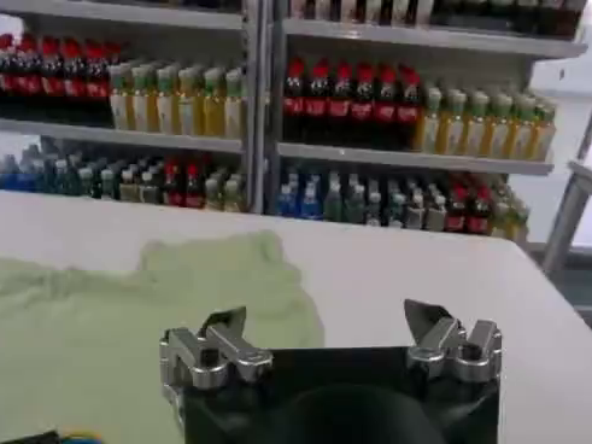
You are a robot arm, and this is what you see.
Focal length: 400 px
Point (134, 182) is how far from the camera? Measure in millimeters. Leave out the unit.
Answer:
1389
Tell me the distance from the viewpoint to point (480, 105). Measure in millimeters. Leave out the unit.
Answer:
1194
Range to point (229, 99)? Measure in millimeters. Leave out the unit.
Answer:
1263
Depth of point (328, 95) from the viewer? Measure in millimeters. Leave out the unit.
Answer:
1257
